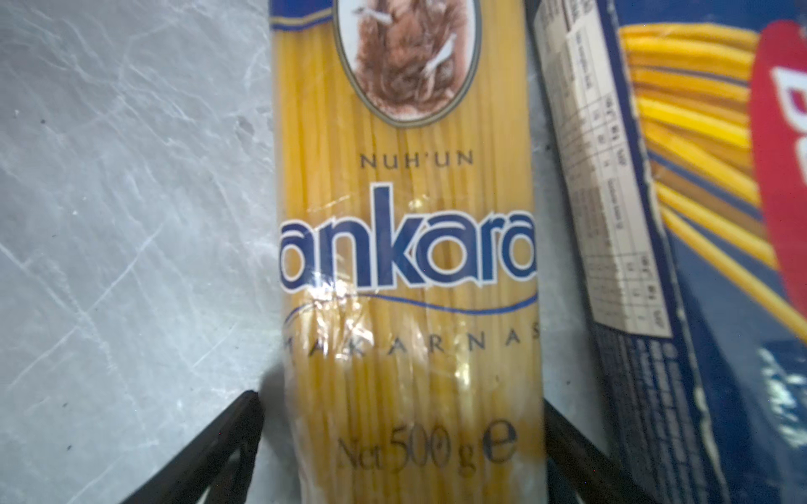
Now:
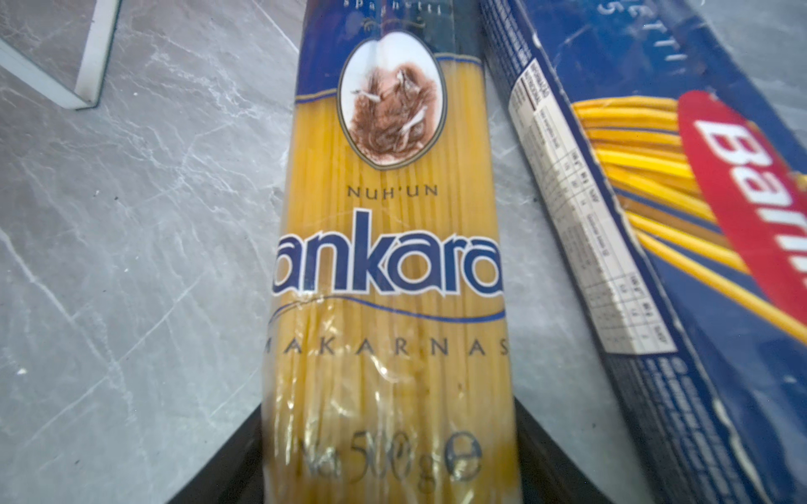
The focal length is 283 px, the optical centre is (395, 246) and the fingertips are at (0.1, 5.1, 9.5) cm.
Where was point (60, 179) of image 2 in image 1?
out of view
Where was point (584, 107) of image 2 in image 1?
[636, 34]
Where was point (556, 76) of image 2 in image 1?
out of view
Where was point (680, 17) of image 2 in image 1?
out of view
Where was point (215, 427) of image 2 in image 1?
[200, 377]
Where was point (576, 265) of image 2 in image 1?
[581, 230]
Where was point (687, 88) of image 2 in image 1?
[775, 16]
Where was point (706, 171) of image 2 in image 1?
[768, 140]
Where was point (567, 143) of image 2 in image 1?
[602, 83]
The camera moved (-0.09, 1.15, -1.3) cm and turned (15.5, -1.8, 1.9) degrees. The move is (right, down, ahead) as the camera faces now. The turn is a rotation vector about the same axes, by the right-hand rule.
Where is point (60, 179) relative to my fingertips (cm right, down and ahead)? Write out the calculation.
Match in image 1: out of view, so can't triangulate
Estimated depth ~ 13.3 cm
Right of the camera ~ -15.8 cm
Down from the camera ~ -2.9 cm
Offset = (right, down, depth) - fingertips = (-15.8, -2.9, 13.3) - (0.1, 5.1, 9.5) = (-15.9, -8.0, 3.8) cm
Between the fingers? no
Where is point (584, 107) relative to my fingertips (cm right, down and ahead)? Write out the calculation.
Match in image 1: (636, 34)
Lens distortion: small, but non-square pixels can throw off triangulation
Estimated depth ~ 9.3 cm
Right of the camera ~ 6.2 cm
Down from the camera ~ -4.3 cm
Offset = (right, down, depth) - fingertips = (6.2, -4.3, 9.3) - (0.1, 5.1, 9.5) = (6.1, -9.4, -0.2) cm
Between the fingers? no
